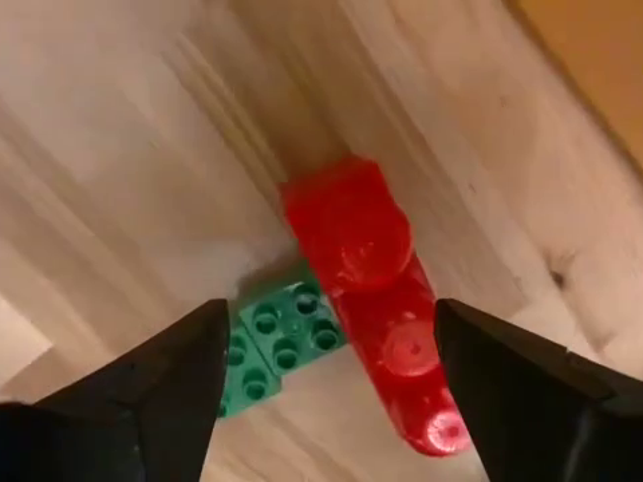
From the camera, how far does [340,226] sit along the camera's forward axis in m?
0.125

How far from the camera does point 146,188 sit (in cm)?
15.6

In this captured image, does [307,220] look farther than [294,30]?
No

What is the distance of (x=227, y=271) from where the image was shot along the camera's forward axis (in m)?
0.169

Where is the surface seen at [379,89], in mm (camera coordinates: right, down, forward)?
(21, -55, 159)

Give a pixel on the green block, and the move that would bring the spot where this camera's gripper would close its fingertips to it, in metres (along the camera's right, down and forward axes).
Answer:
(281,340), offset (-0.019, 0.018, 0.049)

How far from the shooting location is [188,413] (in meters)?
0.076

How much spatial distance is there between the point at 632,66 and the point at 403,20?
8.9 cm

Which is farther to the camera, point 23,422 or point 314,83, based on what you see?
point 314,83

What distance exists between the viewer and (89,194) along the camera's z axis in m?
0.154

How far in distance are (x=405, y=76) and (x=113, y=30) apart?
10.2 centimetres

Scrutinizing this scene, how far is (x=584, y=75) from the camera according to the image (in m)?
0.167

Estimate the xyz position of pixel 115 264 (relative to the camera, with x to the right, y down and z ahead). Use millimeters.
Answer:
(-79, 9, 162)

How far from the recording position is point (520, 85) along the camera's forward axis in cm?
16.6

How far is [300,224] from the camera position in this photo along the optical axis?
0.132m

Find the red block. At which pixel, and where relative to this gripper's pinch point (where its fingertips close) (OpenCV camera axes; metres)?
(375,301), offset (0.012, -0.001, 0.021)

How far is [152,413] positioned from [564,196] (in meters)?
0.177

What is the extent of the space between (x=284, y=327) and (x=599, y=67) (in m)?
0.151
